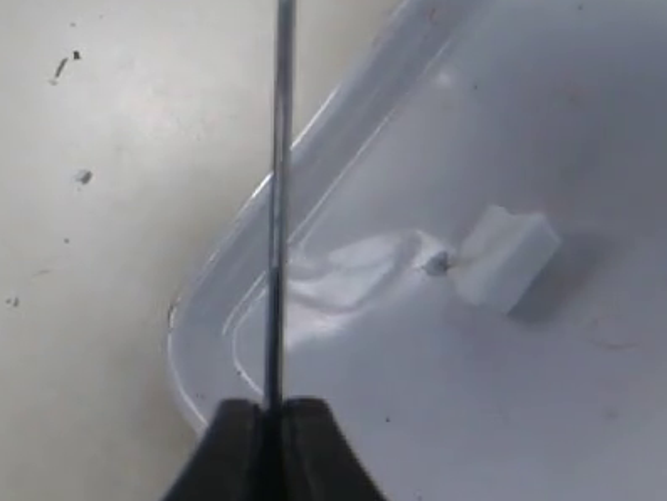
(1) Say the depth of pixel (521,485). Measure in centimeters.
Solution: Looks like 21.0cm.
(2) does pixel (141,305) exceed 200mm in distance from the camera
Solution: Yes
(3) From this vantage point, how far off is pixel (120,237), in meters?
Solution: Looks like 0.285m.
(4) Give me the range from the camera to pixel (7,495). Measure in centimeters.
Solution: Close to 28.4cm.
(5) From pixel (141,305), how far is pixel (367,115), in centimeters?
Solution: Close to 9.9cm.
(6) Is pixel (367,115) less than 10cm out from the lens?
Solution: No
